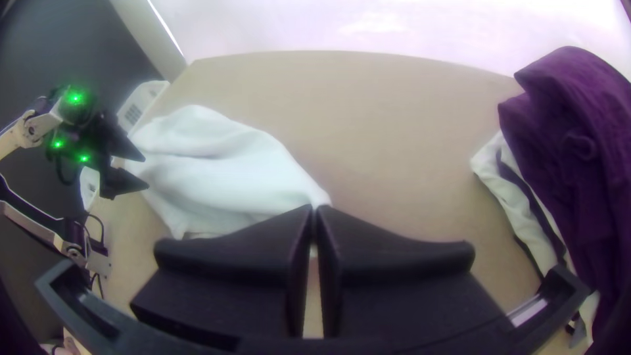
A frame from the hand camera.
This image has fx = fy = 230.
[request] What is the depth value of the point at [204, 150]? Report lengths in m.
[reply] Around 0.304 metres.
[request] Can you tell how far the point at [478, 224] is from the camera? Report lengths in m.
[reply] Around 0.198 metres.
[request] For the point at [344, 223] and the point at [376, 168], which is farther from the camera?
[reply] The point at [376, 168].
